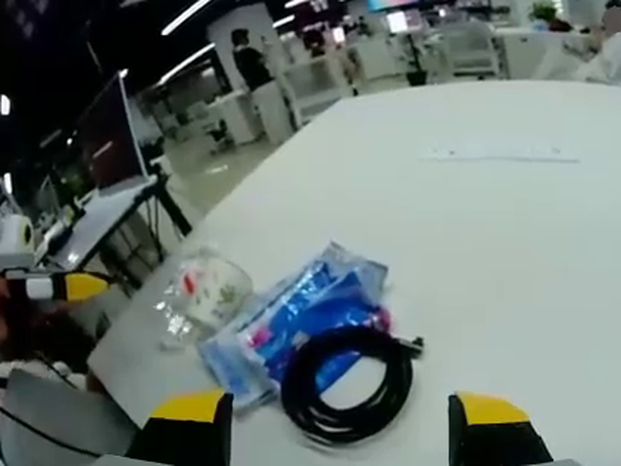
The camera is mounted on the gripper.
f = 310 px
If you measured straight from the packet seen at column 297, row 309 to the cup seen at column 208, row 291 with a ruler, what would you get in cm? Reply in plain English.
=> The distance from the packet seen at column 297, row 309 to the cup seen at column 208, row 291 is 11.9 centimetres.
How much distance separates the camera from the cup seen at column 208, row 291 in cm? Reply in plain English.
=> In this image, the depth of the cup seen at column 208, row 291 is roughly 35.4 centimetres.
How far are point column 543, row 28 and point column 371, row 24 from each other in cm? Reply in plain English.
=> The distance from point column 543, row 28 to point column 371, row 24 is 255.9 centimetres.
